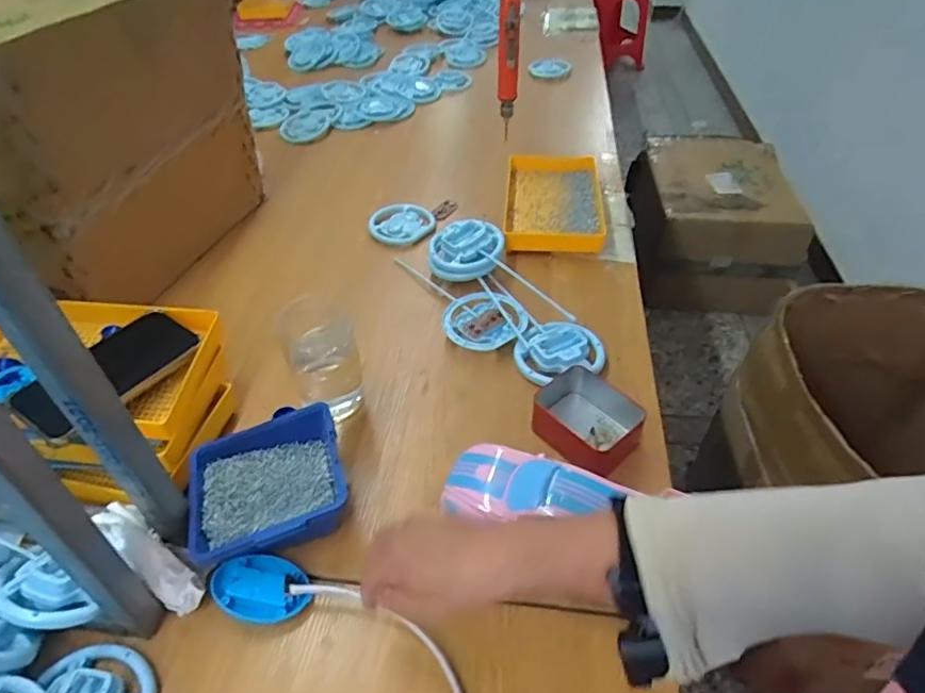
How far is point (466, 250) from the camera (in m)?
0.78
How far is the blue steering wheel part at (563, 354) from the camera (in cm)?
68.6
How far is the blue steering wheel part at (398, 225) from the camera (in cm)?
88.4
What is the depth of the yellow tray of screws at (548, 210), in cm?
88.8
